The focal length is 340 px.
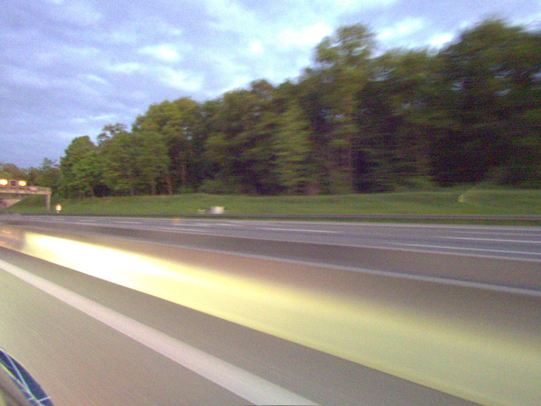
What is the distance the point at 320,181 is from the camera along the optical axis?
52.5 meters

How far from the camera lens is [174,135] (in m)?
72.3

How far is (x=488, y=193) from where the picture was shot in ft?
95.1

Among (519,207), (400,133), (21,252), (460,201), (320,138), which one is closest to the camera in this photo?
(21,252)

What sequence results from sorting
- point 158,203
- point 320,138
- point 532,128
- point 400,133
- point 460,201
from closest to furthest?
point 460,201 < point 532,128 < point 400,133 < point 320,138 < point 158,203

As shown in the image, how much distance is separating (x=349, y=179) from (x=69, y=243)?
135 feet

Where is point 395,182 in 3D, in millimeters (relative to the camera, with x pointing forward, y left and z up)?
(45788, -17265, 2682)

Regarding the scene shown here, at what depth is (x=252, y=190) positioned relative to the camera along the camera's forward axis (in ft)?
204

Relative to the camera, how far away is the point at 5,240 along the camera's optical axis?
1400 cm

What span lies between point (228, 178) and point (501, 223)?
4869 centimetres

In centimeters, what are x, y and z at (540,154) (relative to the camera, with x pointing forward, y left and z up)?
(3080, -2542, 448)

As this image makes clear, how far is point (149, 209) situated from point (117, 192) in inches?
956

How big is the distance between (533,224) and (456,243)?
46.1 feet

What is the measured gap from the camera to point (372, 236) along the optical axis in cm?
1637

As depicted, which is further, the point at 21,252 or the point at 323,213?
the point at 323,213

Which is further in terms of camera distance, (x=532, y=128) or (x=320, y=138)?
(x=320, y=138)

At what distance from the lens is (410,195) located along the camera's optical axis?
1324 inches

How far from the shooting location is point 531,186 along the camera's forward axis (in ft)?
104

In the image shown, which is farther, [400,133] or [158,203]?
[158,203]

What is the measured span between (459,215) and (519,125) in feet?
65.3

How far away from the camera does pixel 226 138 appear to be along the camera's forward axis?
65539 millimetres

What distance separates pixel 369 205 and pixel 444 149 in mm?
18507

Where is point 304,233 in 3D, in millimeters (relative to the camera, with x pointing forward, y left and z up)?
(19484, -1976, -1698)
